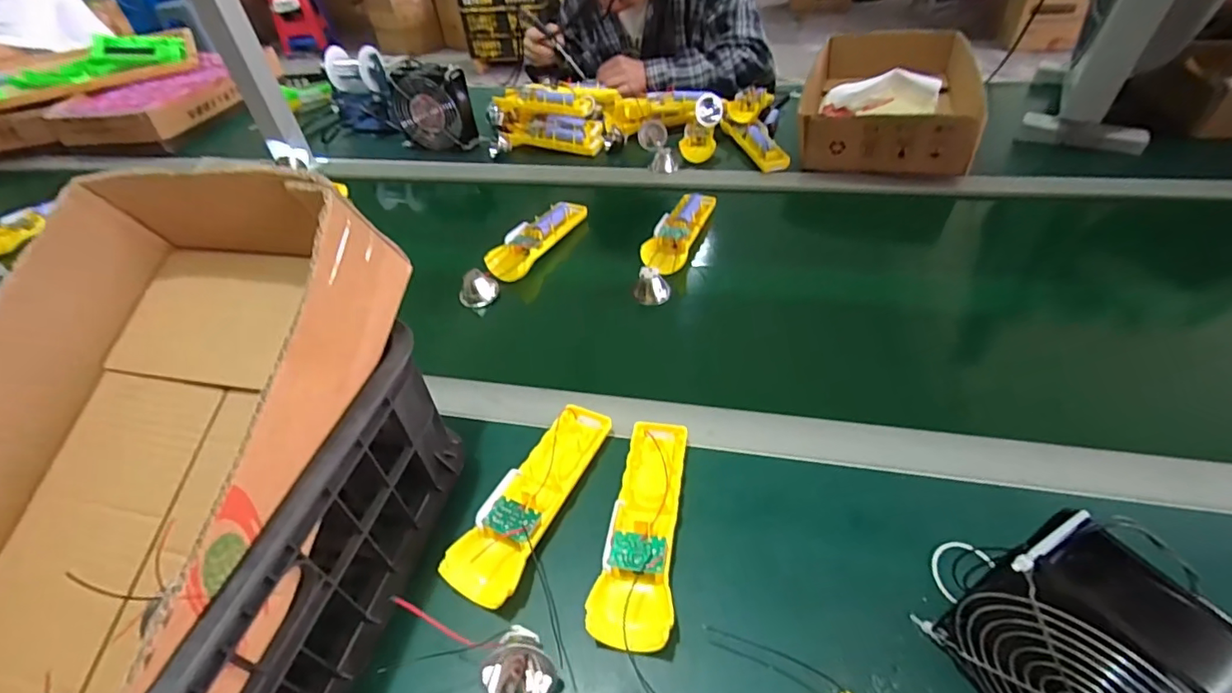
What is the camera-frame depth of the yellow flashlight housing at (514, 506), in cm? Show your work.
Opposite edges: (580, 407), (465, 597)
True span across the view ≈ 16.7 cm
Apparent span = √((580 - 465)² + (597 - 407)²) = 222 px
Focal length ≈ 540 px
Distance = focal length · true span / apparent span = 540 · 16.7 / 222 = 40.6 cm
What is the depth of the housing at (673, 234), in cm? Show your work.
Opposite edges: (700, 193), (659, 273)
True span across the view ≈ 10.9 cm
Apparent span = √((700 - 659)² + (273 - 193)²) = 90 px
Distance = focal length · true span / apparent span = 540 · 10.9 / 90 = 65.4 cm
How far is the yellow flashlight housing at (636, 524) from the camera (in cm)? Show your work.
Opposite edges: (643, 422), (627, 652)
True span across the view ≈ 16.2 cm
Apparent span = √((643 - 627)² + (652 - 422)²) = 231 px
Distance = focal length · true span / apparent span = 540 · 16.2 / 231 = 37.9 cm
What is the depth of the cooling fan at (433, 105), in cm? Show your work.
Opposite edges: (433, 63), (433, 151)
True span across the view ≈ 14.4 cm
Apparent span = 151 - 63 = 88 px
Distance = focal length · true span / apparent span = 540 · 14.4 / 88 = 88.4 cm
